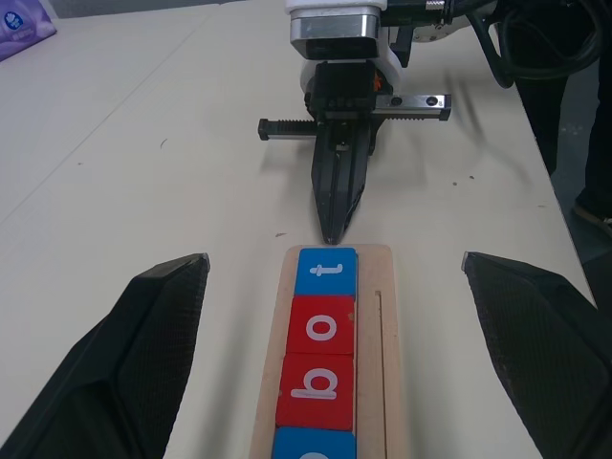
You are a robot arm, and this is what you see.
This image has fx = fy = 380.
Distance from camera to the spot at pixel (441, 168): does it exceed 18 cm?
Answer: Yes.
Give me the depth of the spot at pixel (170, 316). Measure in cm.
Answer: The camera is 7.7 cm from the spot at pixel (170, 316).
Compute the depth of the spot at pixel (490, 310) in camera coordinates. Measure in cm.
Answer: About 9.1 cm from the camera.
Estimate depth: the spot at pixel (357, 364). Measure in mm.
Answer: 162 mm from the camera.
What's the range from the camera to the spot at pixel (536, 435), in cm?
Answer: Depth: 7.4 cm.
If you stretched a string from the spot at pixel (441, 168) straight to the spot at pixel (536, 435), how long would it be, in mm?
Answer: ~220 mm
